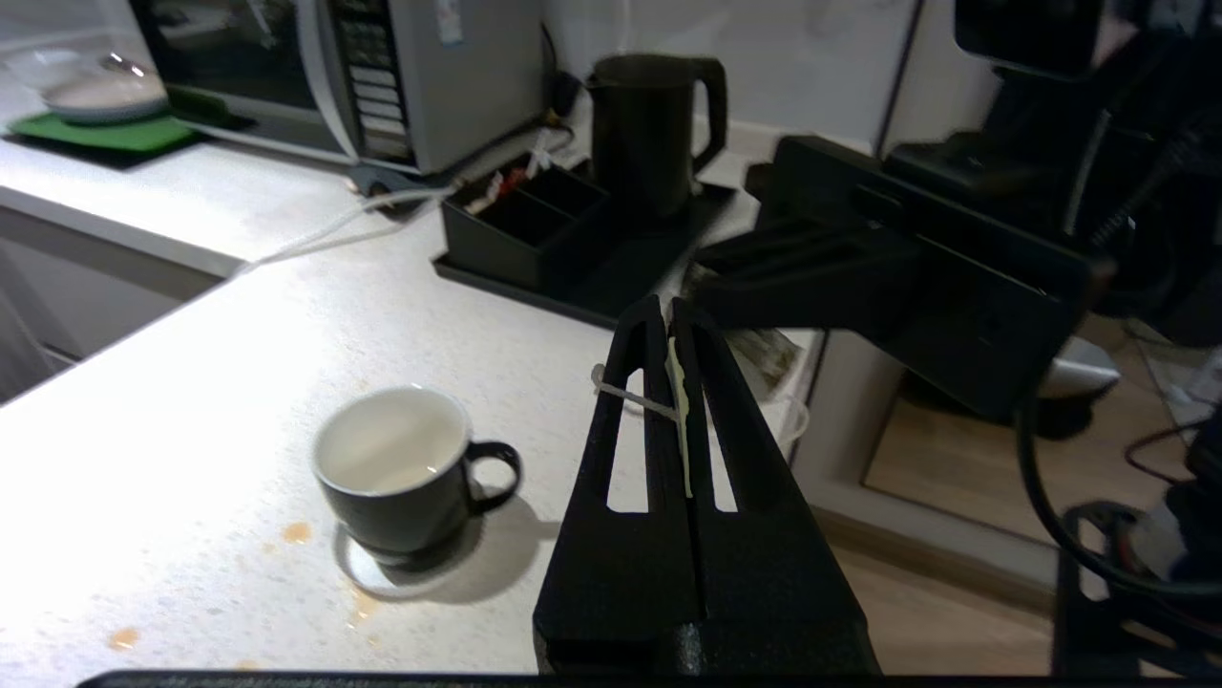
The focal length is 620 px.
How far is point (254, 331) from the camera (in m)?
0.611
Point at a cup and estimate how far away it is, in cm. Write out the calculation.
Position in the image: (396, 452)
Opposite edges: (367, 397), (459, 532)
Size in pixels = sqrt((459 - 367)^2 + (532 - 397)^2) = 163 px
Actual size ≈ 10.4 cm
Distance = focal length * actual size / size in pixels = 620 * 10.4 / 163 = 39.6 cm
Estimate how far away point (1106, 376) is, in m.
1.426
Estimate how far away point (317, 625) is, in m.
0.377
